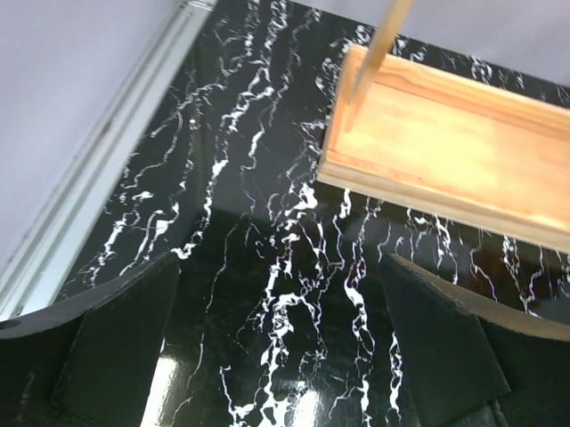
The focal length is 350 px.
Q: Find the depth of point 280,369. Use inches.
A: 14.4 in
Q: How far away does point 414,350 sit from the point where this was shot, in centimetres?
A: 11.1 cm
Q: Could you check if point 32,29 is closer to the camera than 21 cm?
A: no
